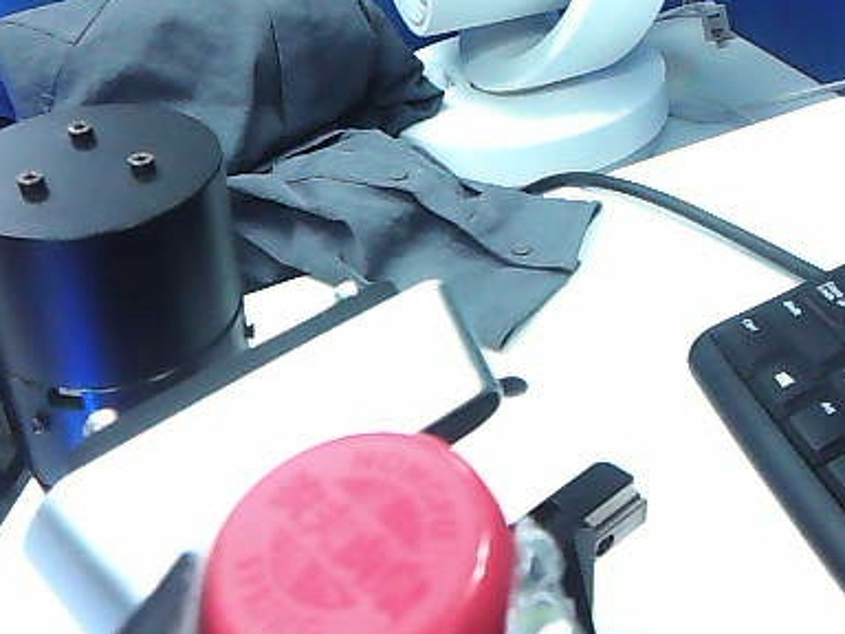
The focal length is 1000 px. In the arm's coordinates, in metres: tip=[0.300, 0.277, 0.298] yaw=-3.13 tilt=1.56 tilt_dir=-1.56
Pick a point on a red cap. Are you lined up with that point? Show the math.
Red cap: pixel (361, 562)
Spot straight below the gripper: (357, 574)
Error right in the image ≈ 0.002 m
Error up in the image ≈ -0.003 m
Image right, in the arm's axes = (cos(yaw), sin(yaw)) = (cos(-3.13), sin(-3.13)) = (-1.000, -0.012)
Image up, in the arm's axes = (-sin(yaw), cos(yaw)) = (0.012, -1.000)
Move = error right × image right + error up × image up = 0.002 × (-1.000, -0.012) + (-0.003) × (0.012, -1.000) = (-0.002, 0.003) m
Target = tip + move = (0.300, 0.277) + (-0.002, 0.003) = (0.298, 0.280) m
Length of the move = √((-0.002)² + 0.003²) = 0.004 m
Lined up (within 0.02 m)? 0.004 < 0.02, so yes
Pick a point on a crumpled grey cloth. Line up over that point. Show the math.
Crumpled grey cloth: pixel (243, 80)
Spot straight below the gripper: (357, 574)
Error right in the image ≈ -0.123 m
Error up in the image ≈ 0.403 m
Image right, in the arm's axes = (cos(yaw), sin(yaw)) = (cos(-3.13), sin(-3.13)) = (-1.000, -0.012)
Image up, in the arm's axes = (-sin(yaw), cos(yaw)) = (0.012, -1.000)
Move = error right × image right + error up × image up = -0.123 × (-1.000, -0.012) + 0.403 × (0.012, -1.000) = (0.128, -0.402) m
Target = tip + move = (0.300, 0.277) + (0.128, -0.402) = (0.428, -0.125) m
Length of the move = √(0.128² + (-0.402)²) = 0.422 m
Lined up already (within 0.02 m)? 0.422 ≥ 0.02, so no
